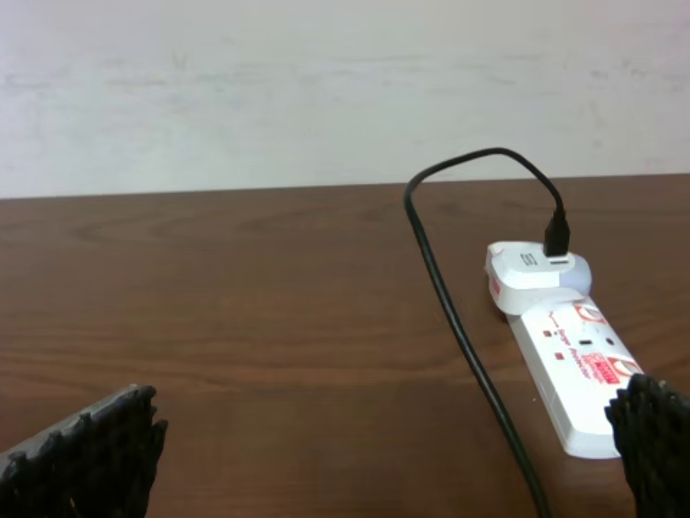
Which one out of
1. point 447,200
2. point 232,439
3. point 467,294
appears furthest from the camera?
point 447,200

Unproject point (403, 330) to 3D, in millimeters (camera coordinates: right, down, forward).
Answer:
(47, 56, 368)

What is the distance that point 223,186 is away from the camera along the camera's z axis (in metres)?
0.631

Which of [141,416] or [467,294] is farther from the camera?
[467,294]

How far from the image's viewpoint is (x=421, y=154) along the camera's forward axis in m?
0.597

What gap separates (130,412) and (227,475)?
8.13 inches

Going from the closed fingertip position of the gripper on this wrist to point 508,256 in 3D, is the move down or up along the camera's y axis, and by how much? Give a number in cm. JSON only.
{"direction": "up", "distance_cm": 3.6}

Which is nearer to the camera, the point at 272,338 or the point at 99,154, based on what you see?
the point at 272,338

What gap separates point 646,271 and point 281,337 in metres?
0.334

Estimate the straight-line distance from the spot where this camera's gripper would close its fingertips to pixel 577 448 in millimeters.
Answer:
220

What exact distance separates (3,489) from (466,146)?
1.924 feet

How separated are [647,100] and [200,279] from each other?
560mm

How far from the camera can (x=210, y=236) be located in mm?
522

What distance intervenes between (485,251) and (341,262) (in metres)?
0.143

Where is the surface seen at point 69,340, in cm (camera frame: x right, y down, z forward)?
(-22.2, 6.6, 38.9)

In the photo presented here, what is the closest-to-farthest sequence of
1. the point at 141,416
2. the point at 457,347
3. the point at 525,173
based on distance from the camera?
the point at 141,416 → the point at 457,347 → the point at 525,173

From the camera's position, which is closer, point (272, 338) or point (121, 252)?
point (272, 338)

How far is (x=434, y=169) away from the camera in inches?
23.47

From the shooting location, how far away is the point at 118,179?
632 mm

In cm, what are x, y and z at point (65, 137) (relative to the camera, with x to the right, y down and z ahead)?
(-35.0, -15.3, 60.4)

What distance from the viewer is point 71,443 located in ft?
0.253

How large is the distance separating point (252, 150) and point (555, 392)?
0.465m

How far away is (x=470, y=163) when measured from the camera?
1.970 ft

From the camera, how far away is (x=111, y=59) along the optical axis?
0.554 metres

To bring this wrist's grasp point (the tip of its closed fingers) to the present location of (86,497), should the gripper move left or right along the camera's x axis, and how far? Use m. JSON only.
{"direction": "left", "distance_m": 0.049}

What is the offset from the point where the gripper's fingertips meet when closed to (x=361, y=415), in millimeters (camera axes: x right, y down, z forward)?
(5, 66, 207)

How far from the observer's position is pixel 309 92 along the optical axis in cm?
56.2
